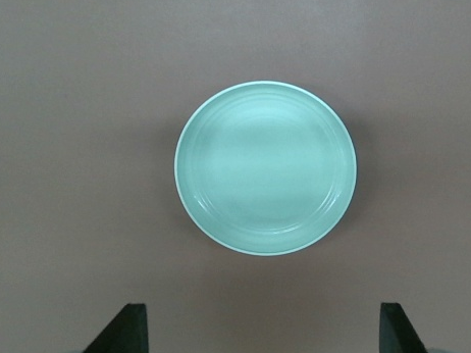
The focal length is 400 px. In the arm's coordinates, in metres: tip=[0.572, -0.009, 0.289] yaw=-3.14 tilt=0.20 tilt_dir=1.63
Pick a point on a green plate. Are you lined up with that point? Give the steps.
Green plate: at (267, 162)
Where the gripper would land: (277, 144)
Offset right in the picture ≈ -0.011 m
Offset up in the picture ≈ -0.021 m
Picture right, in the arm's axes = (cos(yaw), sin(yaw)) = (cos(-3.14), sin(-3.14)) = (-1.000, -0.002)
Picture up, in the arm's axes = (-sin(yaw), cos(yaw)) = (0.002, -1.000)
Move = offset right × picture right + offset up × picture up = -0.011 × (-1.000, -0.002) + (-0.021) × (0.002, -1.000) = (0.011, 0.021) m
Target = tip + move = (0.572, -0.009) + (0.011, 0.021) = (0.583, 0.012) m
Length of the move = √(0.011² + 0.021²) = 0.024 m
Lined up (within 0.02 m)? 0.024 ≥ 0.02, so no
